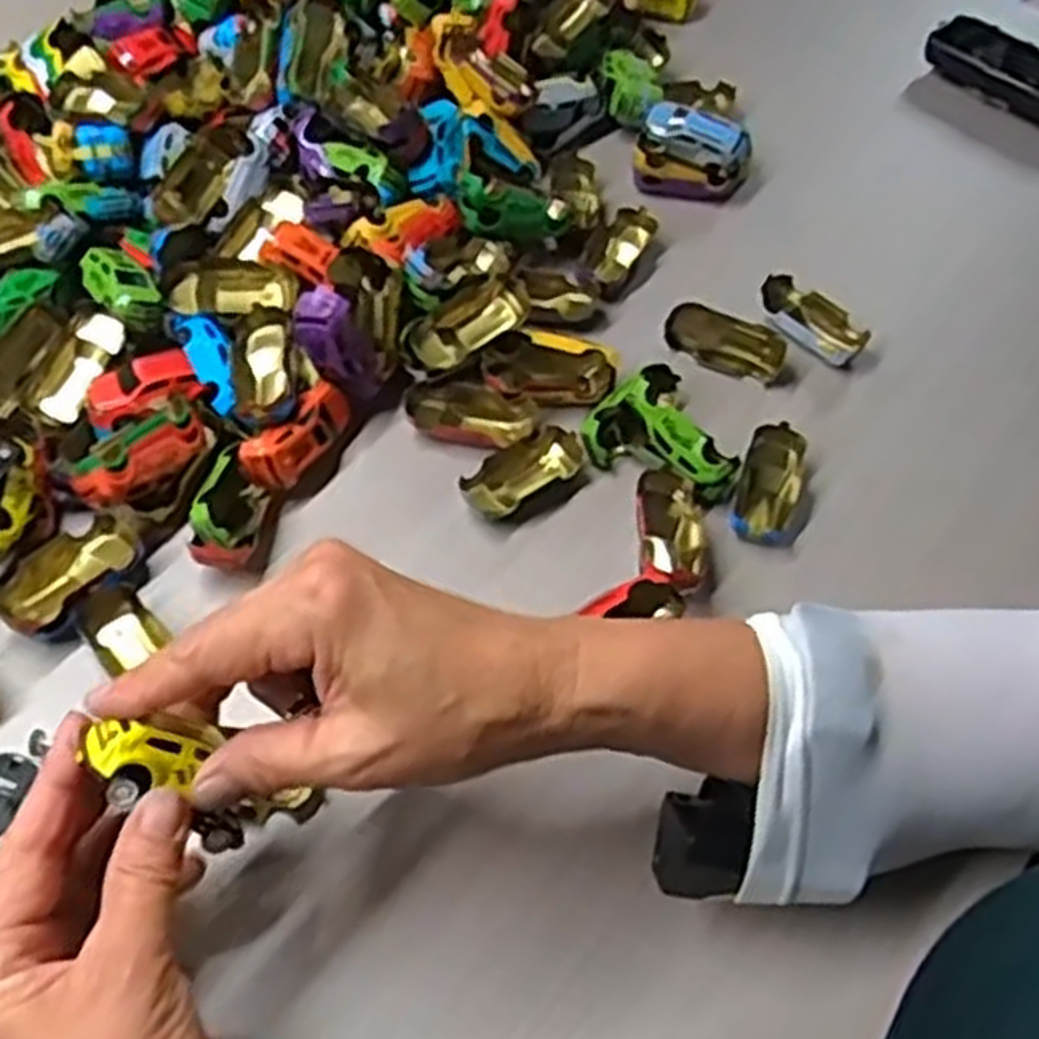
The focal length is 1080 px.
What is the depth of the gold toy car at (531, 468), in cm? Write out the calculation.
Opposite edges: (468, 505), (583, 446)
Real span ≈ 6.3 cm
Apparent span = √((583 - 468)² + (505 - 446)²) = 129 px
Depth = focal length × real span / apparent span = 1080 × 6.3 / 129 = 52.7 cm
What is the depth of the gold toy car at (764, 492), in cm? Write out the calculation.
Opposite edges: (781, 421), (764, 546)
Real span ≈ 6.1 cm
Apparent span = √((781 - 764)² + (546 - 421)²) = 126 px
Depth = focal length × real span / apparent span = 1080 × 6.1 / 126 = 52.3 cm
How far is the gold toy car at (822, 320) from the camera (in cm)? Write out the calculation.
Opposite edges: (761, 285), (860, 353)
Real span ≈ 6.6 cm
Apparent span = √((860 - 761)² + (353 - 285)²) = 120 px
Depth = focal length × real span / apparent span = 1080 × 6.6 / 120 = 59.4 cm
